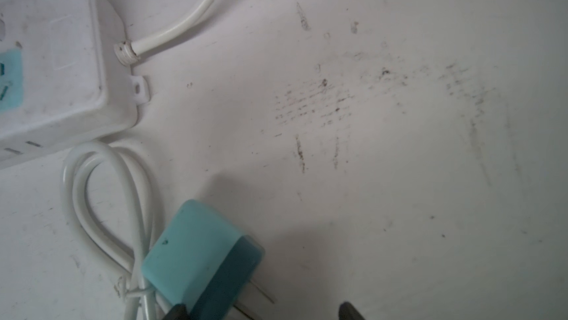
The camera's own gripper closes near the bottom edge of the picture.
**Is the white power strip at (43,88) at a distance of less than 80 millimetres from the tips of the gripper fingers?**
Nope.

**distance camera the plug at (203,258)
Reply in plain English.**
The plug at (203,258) lies at roughly 101 millimetres from the camera.

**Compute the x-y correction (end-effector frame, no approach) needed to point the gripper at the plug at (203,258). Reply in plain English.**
For the TCP to aim directly at the plug at (203,258), the required in-plane correction is 26 millimetres to the left and 15 millimetres up.

